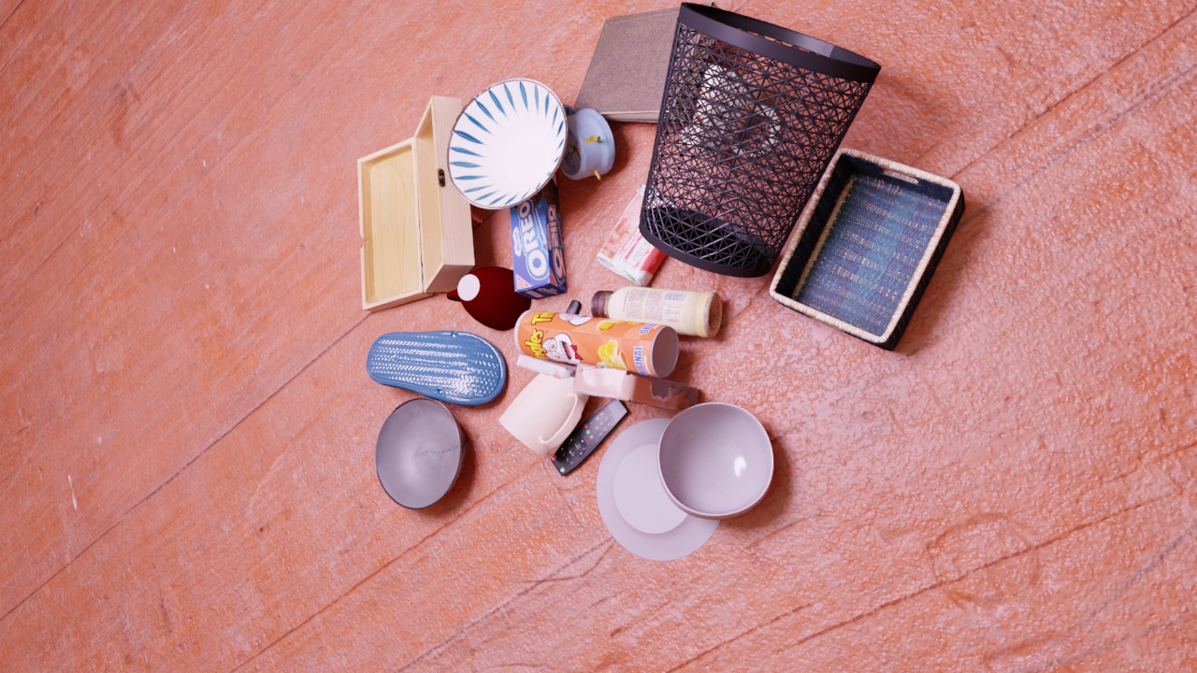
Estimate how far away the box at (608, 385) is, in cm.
98.8
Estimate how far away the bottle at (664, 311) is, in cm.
106.6
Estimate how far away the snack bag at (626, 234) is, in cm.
110.1
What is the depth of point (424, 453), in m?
1.16
